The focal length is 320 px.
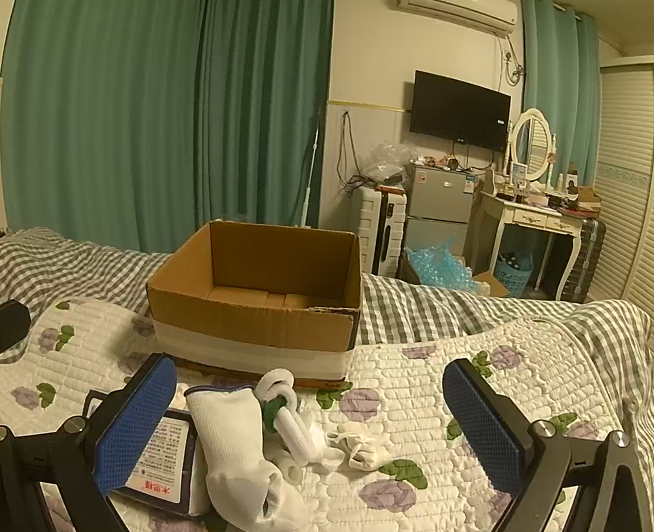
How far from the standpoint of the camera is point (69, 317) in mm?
340

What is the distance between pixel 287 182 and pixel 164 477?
6.889ft

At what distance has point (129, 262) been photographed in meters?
0.522

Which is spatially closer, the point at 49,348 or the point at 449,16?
the point at 49,348

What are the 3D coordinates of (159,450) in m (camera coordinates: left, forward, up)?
(0.117, 0.179, -0.132)

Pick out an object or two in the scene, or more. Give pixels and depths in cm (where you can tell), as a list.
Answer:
- white sock (241,457): 17.1 cm
- floral white quilt (441,514): 19.6 cm
- dressing table (535,223): 166.6 cm
- white plastic ring toy (291,418)
- dark-edged labelled packet (163,467): 17.2 cm

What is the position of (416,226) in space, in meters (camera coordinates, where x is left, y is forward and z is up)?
(-0.505, 1.755, 0.223)

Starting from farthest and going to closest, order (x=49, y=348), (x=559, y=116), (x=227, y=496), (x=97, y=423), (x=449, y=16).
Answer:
(x=559, y=116) → (x=449, y=16) → (x=49, y=348) → (x=227, y=496) → (x=97, y=423)

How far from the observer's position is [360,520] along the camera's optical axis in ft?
0.643

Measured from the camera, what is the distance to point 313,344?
0.960ft

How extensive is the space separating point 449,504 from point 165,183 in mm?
1913

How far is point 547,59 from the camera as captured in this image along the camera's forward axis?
1538mm

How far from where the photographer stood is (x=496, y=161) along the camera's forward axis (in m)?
1.916

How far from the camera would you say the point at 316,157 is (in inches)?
79.92

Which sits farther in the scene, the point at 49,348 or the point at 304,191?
the point at 304,191

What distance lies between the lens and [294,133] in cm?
200.3

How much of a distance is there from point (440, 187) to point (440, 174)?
7.6cm

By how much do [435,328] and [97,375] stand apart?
44.4cm
